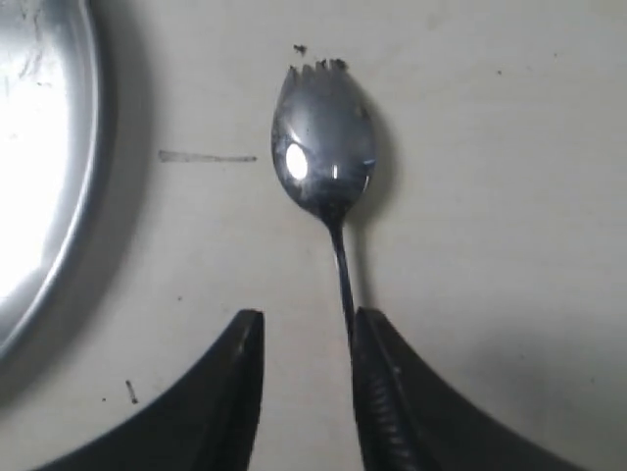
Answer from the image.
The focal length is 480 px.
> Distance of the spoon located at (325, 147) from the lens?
0.167 meters or so.
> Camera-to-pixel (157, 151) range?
Roughly 0.194 meters.
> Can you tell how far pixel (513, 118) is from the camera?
That's 0.177 meters.
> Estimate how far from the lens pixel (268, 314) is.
Somewhere near 0.179 meters.
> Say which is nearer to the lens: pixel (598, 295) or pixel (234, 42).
Pixel (598, 295), it seems.
